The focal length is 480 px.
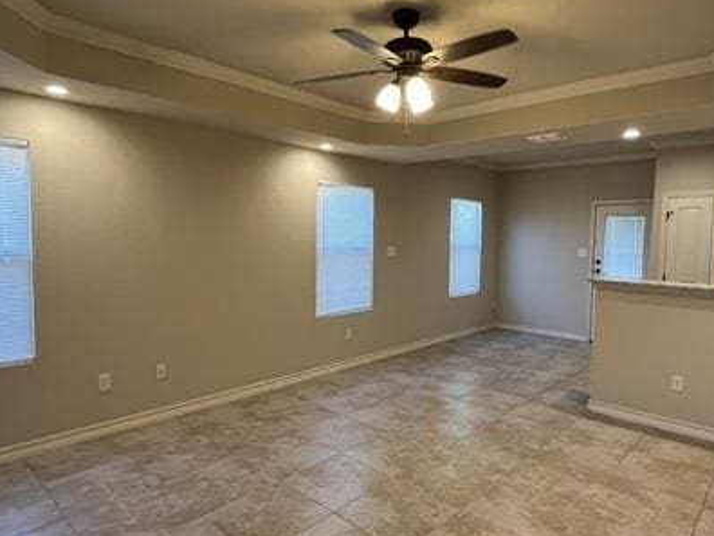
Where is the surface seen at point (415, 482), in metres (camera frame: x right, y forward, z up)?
(0.37, 2.91, -1.31)

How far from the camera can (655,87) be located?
3361mm

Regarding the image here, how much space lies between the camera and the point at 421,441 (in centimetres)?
348

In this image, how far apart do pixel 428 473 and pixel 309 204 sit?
9.45 ft

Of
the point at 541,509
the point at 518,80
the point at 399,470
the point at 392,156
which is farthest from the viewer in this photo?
the point at 392,156

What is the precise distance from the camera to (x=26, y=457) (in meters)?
3.33

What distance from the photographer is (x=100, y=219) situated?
3620 millimetres

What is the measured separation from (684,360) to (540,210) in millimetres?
3909

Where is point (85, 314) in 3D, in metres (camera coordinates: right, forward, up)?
(-1.94, 3.60, -0.34)

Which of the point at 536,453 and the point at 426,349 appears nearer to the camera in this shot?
the point at 536,453

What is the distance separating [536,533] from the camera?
2.37 m

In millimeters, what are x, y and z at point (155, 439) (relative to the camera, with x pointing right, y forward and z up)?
(-1446, 3595, -1250)

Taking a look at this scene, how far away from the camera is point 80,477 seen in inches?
120

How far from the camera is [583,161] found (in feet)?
21.3

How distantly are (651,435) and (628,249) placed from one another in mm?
3481

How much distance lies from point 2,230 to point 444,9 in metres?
3.05

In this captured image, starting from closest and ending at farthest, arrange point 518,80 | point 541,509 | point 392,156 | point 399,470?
point 541,509, point 399,470, point 518,80, point 392,156

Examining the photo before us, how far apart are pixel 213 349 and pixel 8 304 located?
1.51 metres

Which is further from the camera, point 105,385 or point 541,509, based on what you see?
point 105,385

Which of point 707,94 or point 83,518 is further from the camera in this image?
point 707,94

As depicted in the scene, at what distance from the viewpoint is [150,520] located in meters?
2.58

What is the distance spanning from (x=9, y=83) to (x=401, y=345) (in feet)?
14.9

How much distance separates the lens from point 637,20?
2590mm
